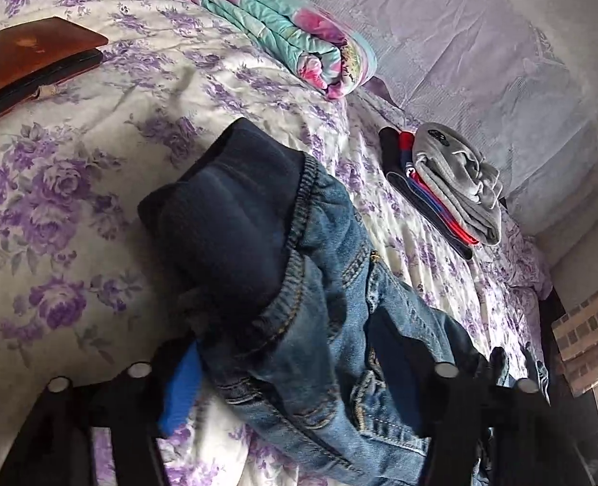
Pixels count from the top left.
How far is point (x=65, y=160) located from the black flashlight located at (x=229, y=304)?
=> not in frame
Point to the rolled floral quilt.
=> (x=277, y=25)
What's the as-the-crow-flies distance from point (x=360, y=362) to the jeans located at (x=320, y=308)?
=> around 4 centimeters
